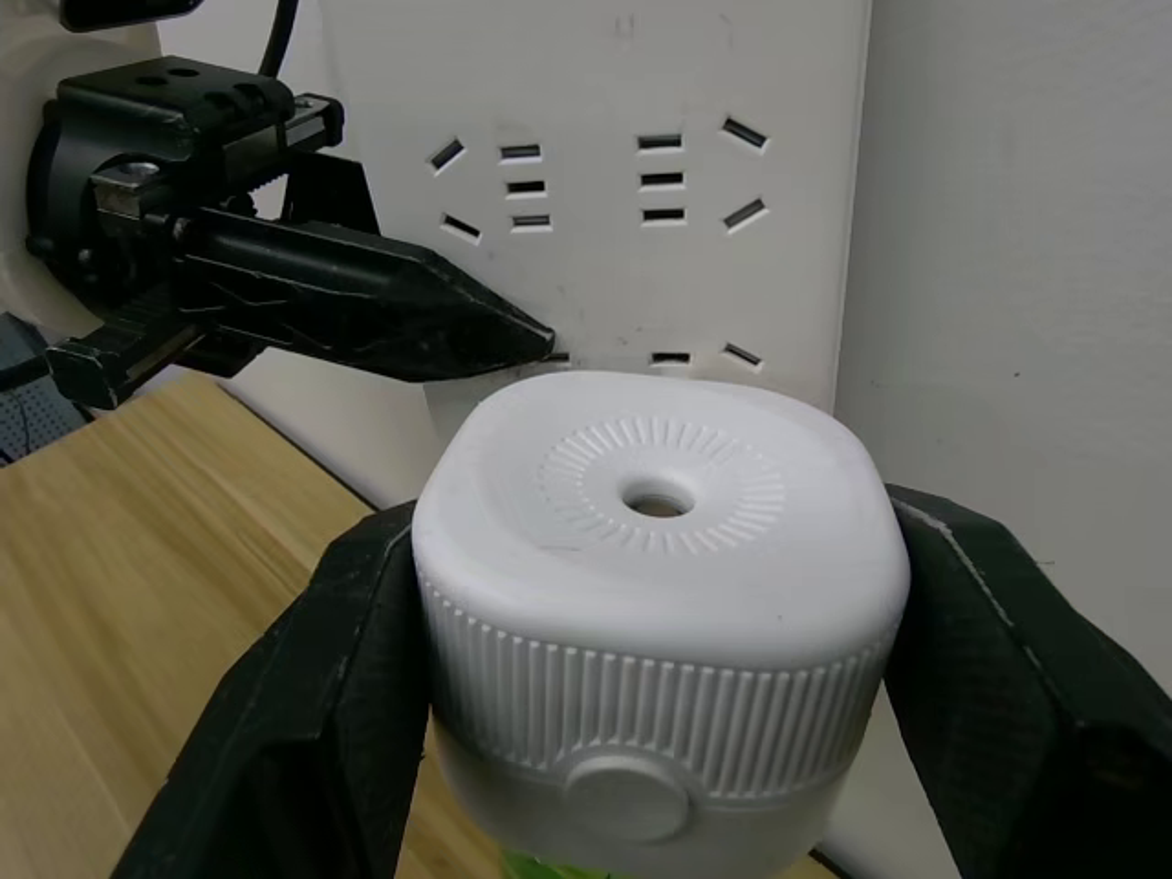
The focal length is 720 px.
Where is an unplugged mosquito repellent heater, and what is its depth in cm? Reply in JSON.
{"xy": [661, 563], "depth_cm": 7.4}
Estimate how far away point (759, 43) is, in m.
0.10
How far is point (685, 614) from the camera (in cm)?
6.8
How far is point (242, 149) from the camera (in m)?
0.14
